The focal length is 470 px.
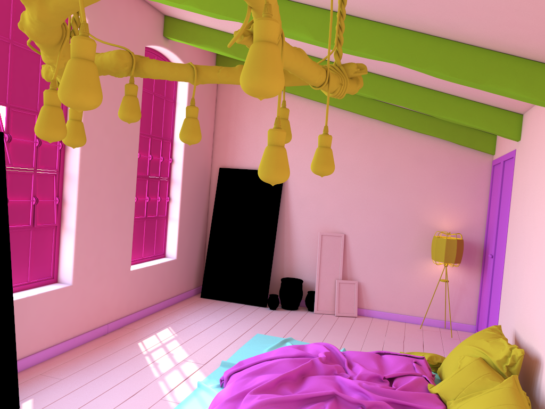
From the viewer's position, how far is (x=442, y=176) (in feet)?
23.5

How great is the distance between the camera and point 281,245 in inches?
312

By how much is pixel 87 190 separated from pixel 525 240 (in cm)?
453

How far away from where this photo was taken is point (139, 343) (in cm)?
549

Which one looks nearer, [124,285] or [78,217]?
[78,217]

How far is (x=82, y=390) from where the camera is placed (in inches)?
165

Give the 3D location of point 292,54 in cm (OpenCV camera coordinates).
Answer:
(7, -54, 163)

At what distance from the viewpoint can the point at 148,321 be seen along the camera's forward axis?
6327 mm

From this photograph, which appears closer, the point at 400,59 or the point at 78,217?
the point at 400,59

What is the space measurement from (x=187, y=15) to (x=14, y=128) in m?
2.59

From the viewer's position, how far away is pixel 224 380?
4370mm

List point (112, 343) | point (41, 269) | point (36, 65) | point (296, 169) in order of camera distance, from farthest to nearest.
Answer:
1. point (296, 169)
2. point (112, 343)
3. point (41, 269)
4. point (36, 65)

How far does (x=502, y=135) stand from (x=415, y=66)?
2.07 meters

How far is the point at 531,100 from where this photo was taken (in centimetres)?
352

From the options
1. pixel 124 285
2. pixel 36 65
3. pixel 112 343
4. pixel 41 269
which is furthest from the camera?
pixel 124 285

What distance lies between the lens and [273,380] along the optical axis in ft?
12.1

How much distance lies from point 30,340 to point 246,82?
14.8 ft

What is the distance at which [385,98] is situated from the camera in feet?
18.2

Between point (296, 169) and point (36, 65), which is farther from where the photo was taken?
point (296, 169)

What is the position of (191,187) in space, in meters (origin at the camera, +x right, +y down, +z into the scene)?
(-1.30, -0.37, 7.60)

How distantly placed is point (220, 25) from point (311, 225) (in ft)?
11.2

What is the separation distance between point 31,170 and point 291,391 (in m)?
3.28

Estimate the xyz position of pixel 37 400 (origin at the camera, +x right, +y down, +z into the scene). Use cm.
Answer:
(-197, 159, 395)
